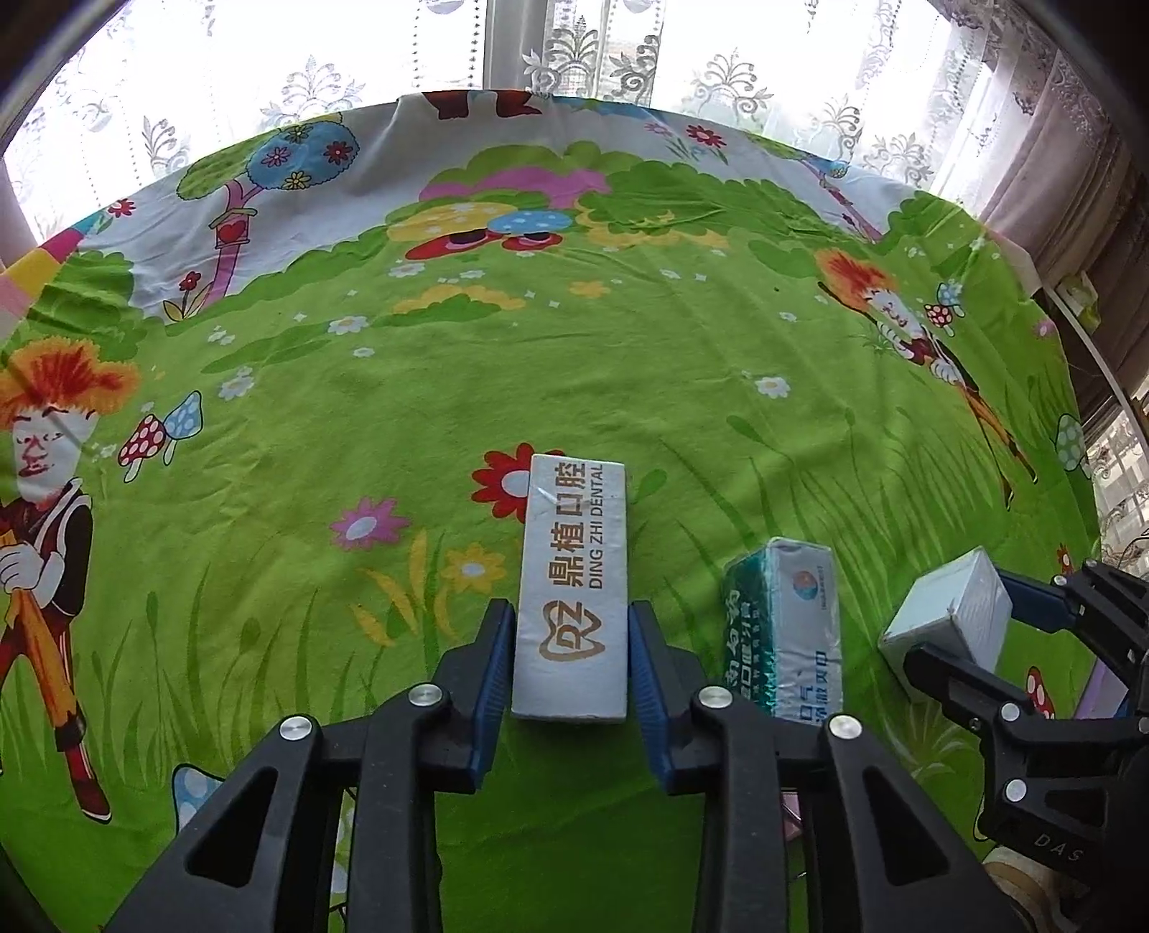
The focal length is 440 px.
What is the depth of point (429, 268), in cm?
21.5
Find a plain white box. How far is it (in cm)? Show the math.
Pixel: (572, 629)
Opposite edges: (520, 586), (626, 590)
Size in pixels = √((626 − 520)² + (590 − 586)²) = 106 px
Actual size ≈ 2.9 cm
Distance from the camera = focal length × actual size / size in pixels = 440 × 2.9 / 106 = 12.0 cm
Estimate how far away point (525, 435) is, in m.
0.162
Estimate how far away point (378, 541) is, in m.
0.136
